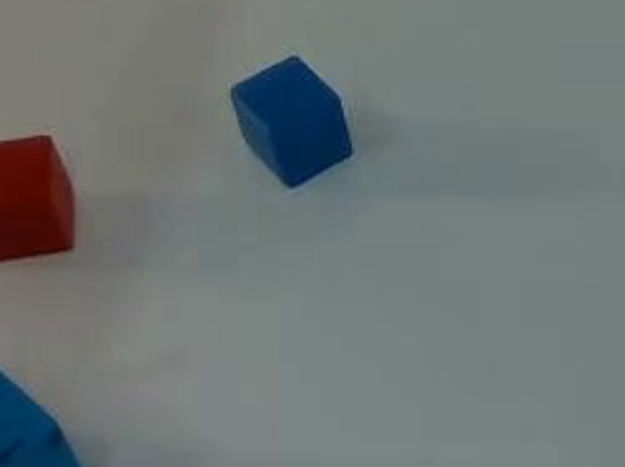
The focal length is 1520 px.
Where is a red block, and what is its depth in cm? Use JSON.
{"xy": [13, 179], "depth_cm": 51.2}
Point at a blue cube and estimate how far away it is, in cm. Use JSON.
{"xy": [294, 119], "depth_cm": 52.5}
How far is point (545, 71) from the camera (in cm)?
57.3
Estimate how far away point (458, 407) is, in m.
0.474
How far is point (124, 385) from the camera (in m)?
0.488
